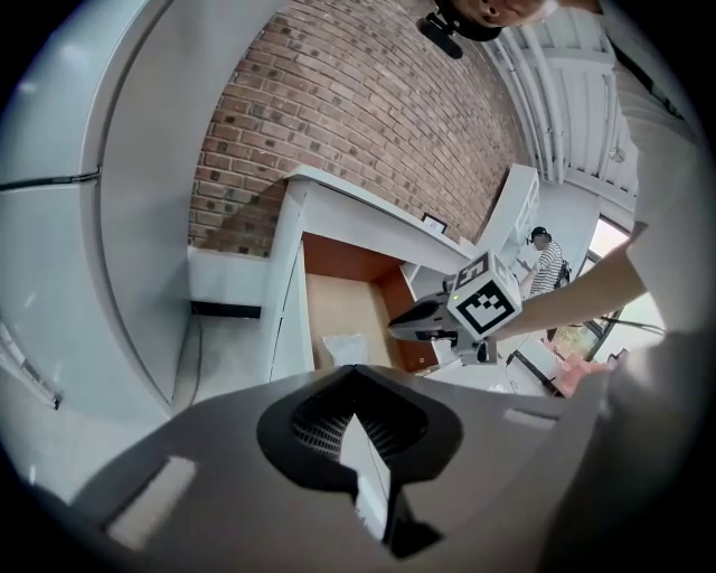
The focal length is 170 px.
[request] How far does the camera sit from the drawer at (337,309)? Reply in plain English.
[reply] It's about 391 mm away.
[request] How far does the camera sit from point (260,241)? Reply in plain English.
[reply] It's about 716 mm away.
[request] How far does the camera sit from point (320,424)? Reply in plain English.
[reply] It's about 72 mm away.
[request] How far does the camera sit from point (225,339)? Reply in plain English.
[reply] It's about 687 mm away.
